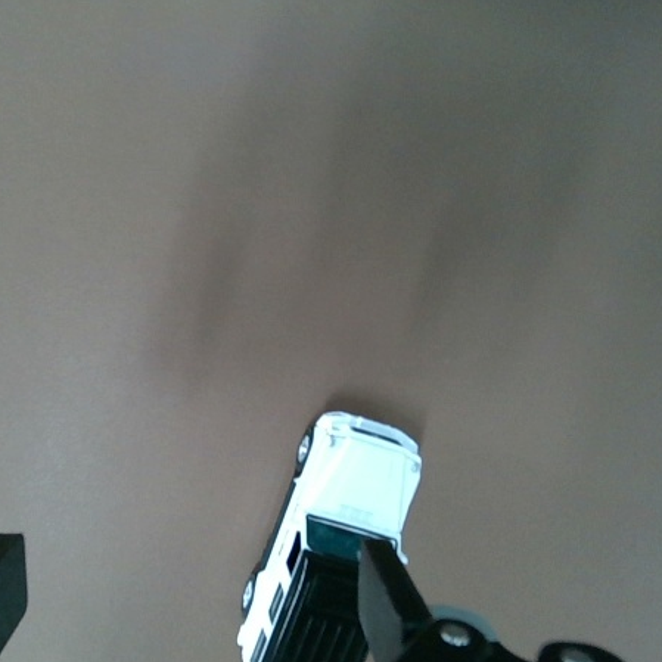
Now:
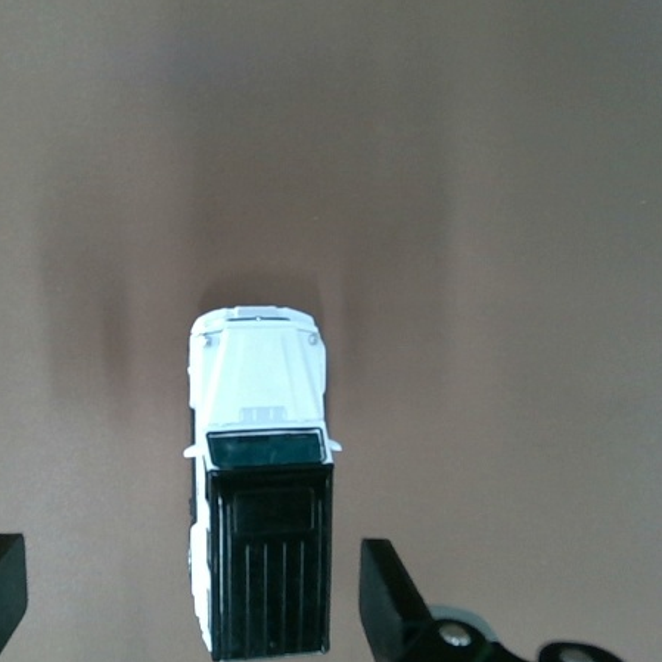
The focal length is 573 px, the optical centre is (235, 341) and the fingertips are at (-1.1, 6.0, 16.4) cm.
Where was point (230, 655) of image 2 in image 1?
out of view
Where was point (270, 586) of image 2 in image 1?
[318, 652]
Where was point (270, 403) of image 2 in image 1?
[364, 507]
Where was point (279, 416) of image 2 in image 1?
[367, 520]
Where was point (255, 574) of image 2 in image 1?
[310, 639]
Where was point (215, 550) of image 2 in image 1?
[285, 610]
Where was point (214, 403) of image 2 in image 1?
[321, 492]
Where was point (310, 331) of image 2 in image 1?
[414, 460]
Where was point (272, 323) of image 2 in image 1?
[386, 444]
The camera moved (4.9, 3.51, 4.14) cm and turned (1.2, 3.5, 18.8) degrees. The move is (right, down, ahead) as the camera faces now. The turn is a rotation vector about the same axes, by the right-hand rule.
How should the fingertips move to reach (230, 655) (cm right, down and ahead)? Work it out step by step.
Match in image 1: out of view, so can't triangulate
Depth ~ 19.8 cm
Right of the camera ~ -0.1 cm
Down from the camera ~ 11.0 cm
Offset = (right, down, depth) - fingertips = (-0.1, 11.0, 19.8) - (-1.1, 6.0, 16.4) = (1.0, 5.0, 3.4) cm
If I closed now, would that point be between the fingertips? no
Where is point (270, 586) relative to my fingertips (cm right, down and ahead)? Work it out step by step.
Match in image 1: (318, 652)
Lens distortion: small
Corrected for the turn = (318, 652) rotated by (-1.2, -3.5, -18.8) degrees = (381, 626)
Disparity in x = 381 - 270 = 111 px
Pixels from centre = 381 - 235 = 146 px
Depth = (focal length * move right - pixels from centre * move ahead) / disparity = (573 * 4.9 - 146 * 4.14) / 111 = (2807.7 - 604.44) / 111 = 2203.26 / 111 = 19.8 cm
Right of the camera = (x - centre x) * depth / focal length = (270 - 235) * 19.8 / 573 = 1.2 cm
Down from the camera = (y - centre y) * depth / focal length = (586 - 341) * 19.8 / 573 = 8.5 cm
Offset = (right, down, depth) - fingertips = (1.2, 8.5, 19.8) - (-1.1, 6.0, 16.4) = (2.3, 2.5, 3.4) cm
If I closed now, would that point be between the fingertips? no
